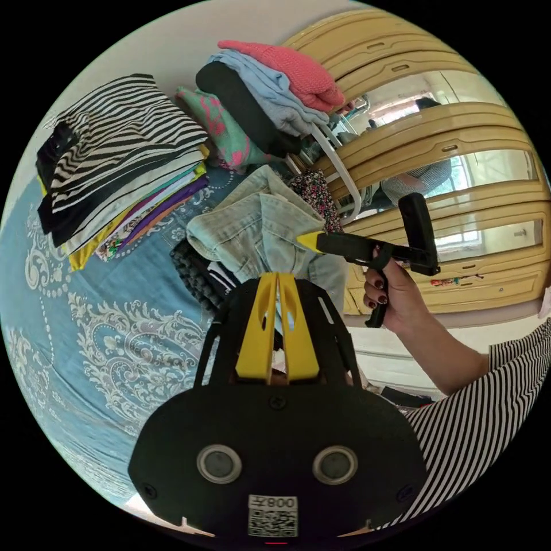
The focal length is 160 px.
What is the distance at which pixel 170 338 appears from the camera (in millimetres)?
415

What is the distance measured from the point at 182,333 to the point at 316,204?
0.63 metres

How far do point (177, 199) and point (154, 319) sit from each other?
13.66 inches

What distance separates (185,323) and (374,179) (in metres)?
0.90

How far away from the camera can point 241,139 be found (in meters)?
0.34

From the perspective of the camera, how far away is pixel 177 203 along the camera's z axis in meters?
0.35

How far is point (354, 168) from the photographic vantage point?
0.55m

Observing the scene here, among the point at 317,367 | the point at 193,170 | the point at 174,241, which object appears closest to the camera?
the point at 317,367

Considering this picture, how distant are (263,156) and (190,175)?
0.862 ft

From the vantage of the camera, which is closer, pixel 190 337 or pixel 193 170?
pixel 193 170

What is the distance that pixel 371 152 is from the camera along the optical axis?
1.498ft

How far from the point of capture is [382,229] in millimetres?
703

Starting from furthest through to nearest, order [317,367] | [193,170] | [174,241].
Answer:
[174,241], [193,170], [317,367]

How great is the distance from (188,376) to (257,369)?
22.14 inches

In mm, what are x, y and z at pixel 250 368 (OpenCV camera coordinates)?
(-12, 38, 63)

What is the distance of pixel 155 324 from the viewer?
1.279ft

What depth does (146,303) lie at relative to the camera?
37.4cm

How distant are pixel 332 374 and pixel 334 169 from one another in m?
0.77

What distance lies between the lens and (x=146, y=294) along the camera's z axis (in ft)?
1.23

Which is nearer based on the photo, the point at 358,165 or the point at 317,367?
the point at 317,367

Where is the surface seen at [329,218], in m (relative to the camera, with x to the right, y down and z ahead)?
(0.201, -0.247, 0.597)

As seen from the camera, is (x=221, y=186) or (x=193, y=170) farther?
(x=221, y=186)

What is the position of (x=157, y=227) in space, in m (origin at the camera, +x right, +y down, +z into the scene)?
(-0.352, -0.156, 0.376)
